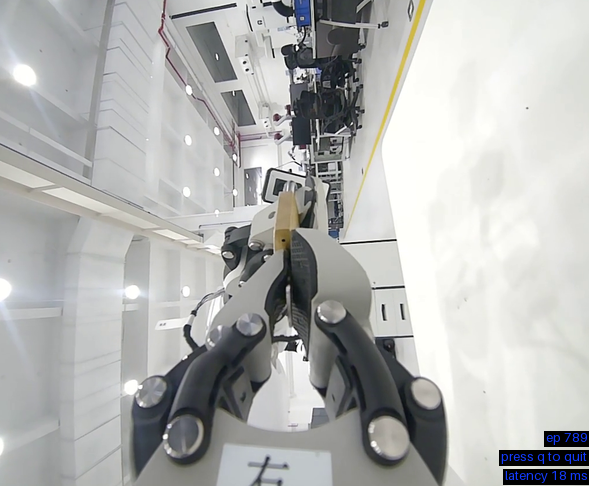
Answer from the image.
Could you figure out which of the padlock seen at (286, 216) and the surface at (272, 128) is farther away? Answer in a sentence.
The surface at (272, 128) is deeper.
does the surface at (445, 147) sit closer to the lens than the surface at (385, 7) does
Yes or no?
yes
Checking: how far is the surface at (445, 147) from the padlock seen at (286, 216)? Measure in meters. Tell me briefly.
approx 0.28 m
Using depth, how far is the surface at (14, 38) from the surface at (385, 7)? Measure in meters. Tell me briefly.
roughly 4.06 m
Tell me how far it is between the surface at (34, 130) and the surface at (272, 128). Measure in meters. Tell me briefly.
Close to 4.56 m.
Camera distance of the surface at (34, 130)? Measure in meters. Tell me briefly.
Approximately 2.91 m.
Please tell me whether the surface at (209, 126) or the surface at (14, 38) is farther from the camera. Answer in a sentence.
That would be the surface at (209, 126).
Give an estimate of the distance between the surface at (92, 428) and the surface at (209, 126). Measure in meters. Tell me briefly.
Looks like 5.91 m.
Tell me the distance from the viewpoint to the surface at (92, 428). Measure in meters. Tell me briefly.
Close to 3.06 m.
